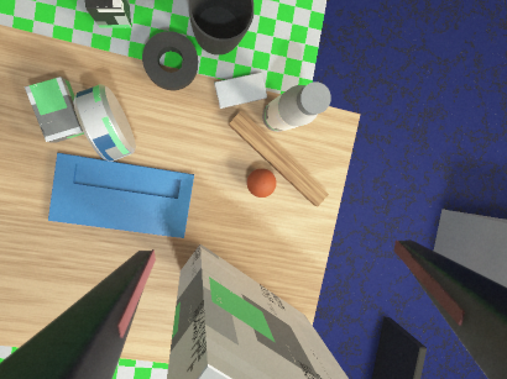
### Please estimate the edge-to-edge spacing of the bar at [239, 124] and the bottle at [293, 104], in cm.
About 1 centimeter

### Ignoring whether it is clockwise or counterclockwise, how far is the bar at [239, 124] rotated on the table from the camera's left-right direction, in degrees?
About 43°

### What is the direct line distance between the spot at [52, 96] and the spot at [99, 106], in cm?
About 9 centimeters

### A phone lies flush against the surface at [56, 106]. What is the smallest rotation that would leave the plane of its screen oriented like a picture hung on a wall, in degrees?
About 90°

